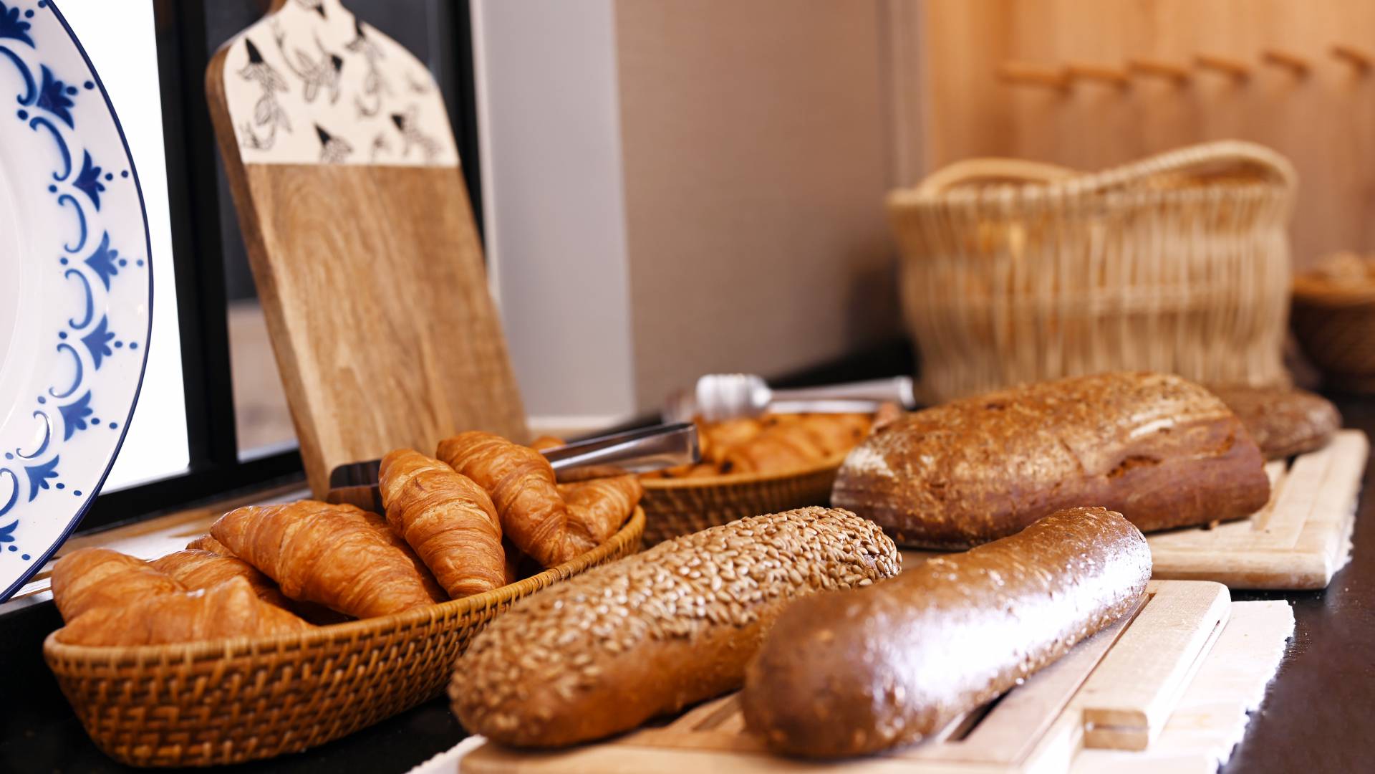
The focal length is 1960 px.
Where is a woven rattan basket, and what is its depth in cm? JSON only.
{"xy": [282, 678], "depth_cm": 93.5}
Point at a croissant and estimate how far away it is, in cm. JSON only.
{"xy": [185, 617], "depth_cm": 92.8}
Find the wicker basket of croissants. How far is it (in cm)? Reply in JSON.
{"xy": [298, 602], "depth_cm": 105.4}
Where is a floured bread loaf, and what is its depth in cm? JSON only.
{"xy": [1058, 459], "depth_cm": 130.2}
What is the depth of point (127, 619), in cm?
92.8
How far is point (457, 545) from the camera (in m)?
1.04
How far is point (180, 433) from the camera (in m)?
1.38
